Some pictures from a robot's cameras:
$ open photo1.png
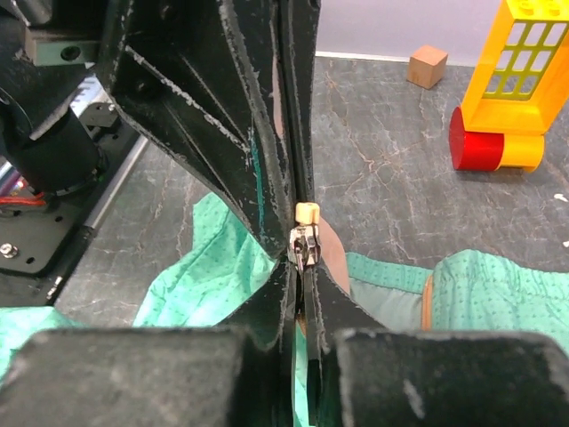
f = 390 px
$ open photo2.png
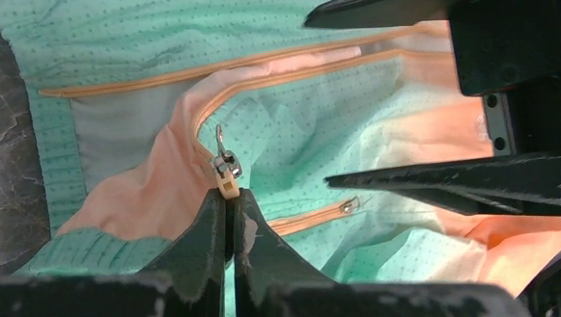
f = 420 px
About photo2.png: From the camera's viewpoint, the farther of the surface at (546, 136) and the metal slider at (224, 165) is the surface at (546, 136).
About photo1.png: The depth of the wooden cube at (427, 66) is 39 cm.
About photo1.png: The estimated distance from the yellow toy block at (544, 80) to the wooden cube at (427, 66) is 13 cm.
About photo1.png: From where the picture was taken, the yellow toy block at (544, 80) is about 28 cm away.
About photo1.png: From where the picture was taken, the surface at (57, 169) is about 32 cm away.
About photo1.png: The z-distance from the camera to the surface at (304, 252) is 13 cm.
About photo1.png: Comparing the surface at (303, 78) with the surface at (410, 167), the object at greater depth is the surface at (410, 167).
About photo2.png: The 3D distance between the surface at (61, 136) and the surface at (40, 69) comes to 4 cm.
